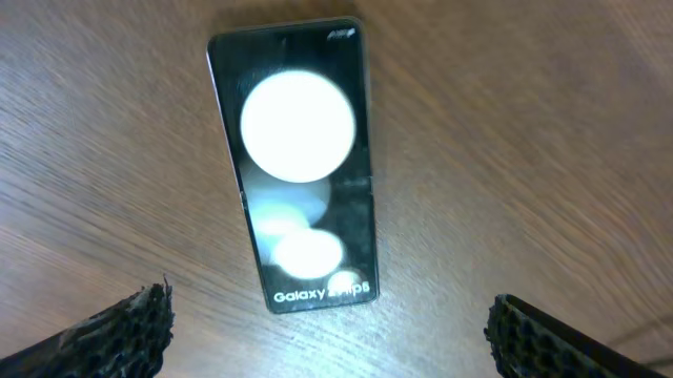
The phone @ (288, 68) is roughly 0.072 m across.
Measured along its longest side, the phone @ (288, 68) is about 0.164 m.
